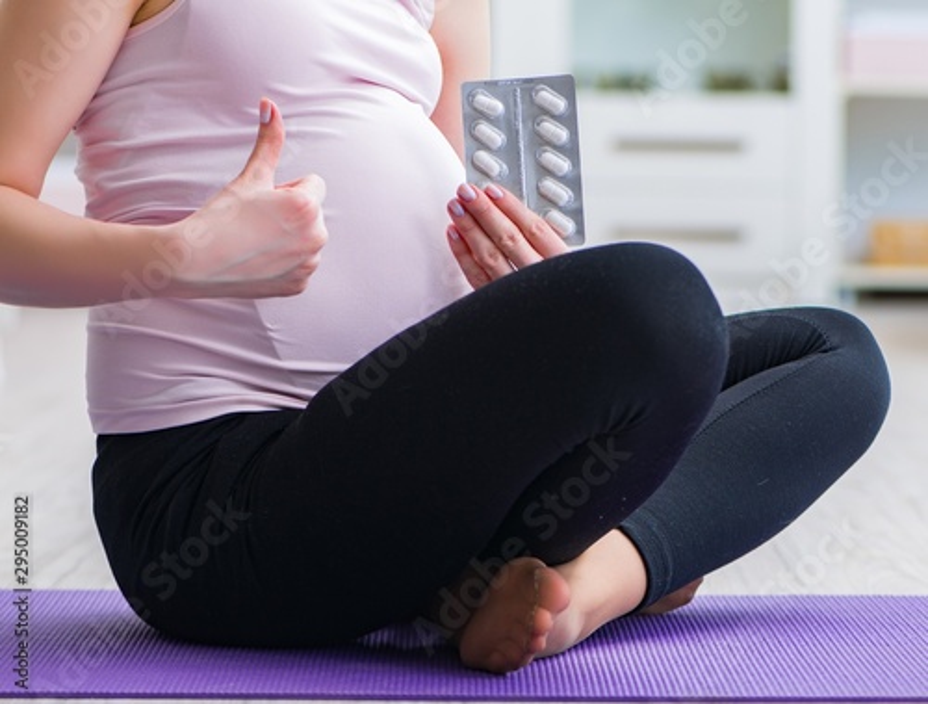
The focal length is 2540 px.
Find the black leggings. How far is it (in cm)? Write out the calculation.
Position in the image: (494, 456)
Endpoints: (110, 550), (878, 355)
Span in the image = √((878 - 110)² + (550 - 355)²) = 792 px
True span ≈ 56.0 cm
Depth = focal length × true span / span in the image = 2540 × 56.0 / 792 = 179.6 cm
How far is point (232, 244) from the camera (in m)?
1.718
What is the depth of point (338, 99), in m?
1.946
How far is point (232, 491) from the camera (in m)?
1.827
